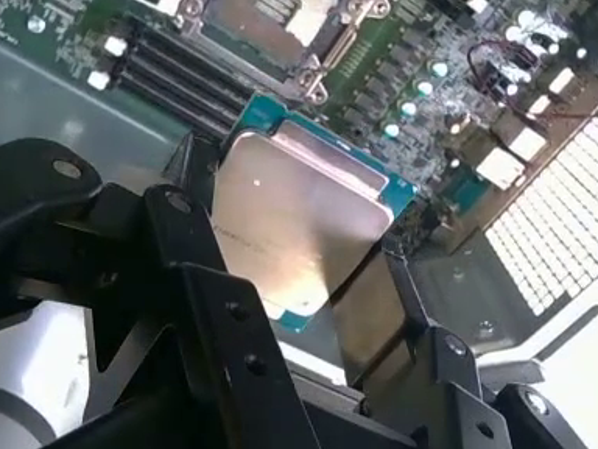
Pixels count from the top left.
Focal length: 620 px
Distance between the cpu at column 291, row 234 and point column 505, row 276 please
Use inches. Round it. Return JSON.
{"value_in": 8}
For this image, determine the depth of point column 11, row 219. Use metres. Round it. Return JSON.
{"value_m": 0.09}
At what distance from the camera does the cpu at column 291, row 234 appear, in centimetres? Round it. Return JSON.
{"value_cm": 14}
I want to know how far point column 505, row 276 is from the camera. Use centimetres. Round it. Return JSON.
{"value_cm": 33}
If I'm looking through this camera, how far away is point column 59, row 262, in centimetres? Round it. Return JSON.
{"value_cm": 10}
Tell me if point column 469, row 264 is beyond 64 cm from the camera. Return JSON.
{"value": false}
